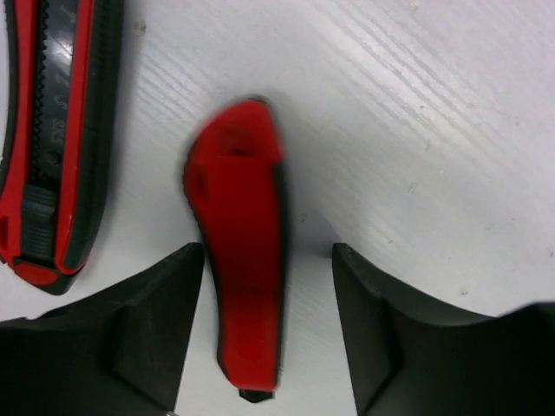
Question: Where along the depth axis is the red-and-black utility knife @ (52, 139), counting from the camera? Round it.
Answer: Approximately 12 cm

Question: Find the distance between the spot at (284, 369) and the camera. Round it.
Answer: Approximately 18 cm

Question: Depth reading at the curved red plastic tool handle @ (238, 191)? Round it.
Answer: Approximately 12 cm

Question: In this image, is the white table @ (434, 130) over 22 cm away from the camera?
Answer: No

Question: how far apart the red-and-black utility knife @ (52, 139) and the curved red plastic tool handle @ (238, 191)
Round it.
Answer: Approximately 7 cm

